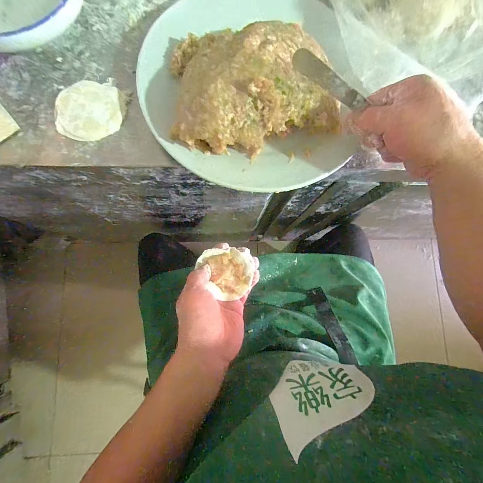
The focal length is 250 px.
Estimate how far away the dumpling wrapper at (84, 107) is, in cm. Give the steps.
Endpoints: (54, 112), (122, 113)
Physical size ≈ 8.5 cm
Apparent size = √((122 - 54)² + (113 - 112)²) = 68 px
Distance = focal length × physical size / apparent size = 250 × 8.5 / 68 = 31.2 cm
